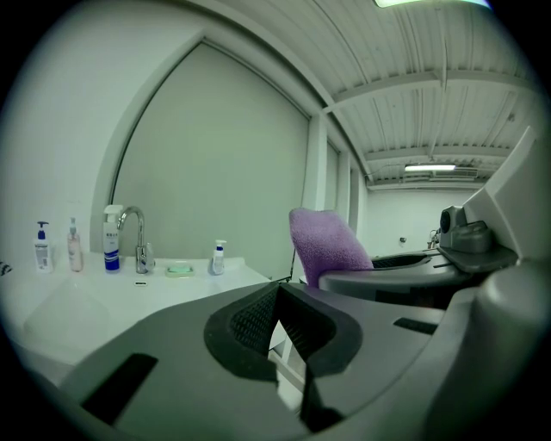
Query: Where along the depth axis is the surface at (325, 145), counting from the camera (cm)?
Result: approximately 147.6 cm
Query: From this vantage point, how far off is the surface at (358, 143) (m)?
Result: approximately 2.057 m
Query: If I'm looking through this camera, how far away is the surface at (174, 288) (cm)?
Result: approximately 35.7 cm
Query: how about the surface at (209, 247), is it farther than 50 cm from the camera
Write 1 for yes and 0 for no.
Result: 1
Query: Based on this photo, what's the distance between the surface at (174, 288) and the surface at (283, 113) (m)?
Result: approximately 1.658 m
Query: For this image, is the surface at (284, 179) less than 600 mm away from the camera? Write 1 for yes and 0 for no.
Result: 0
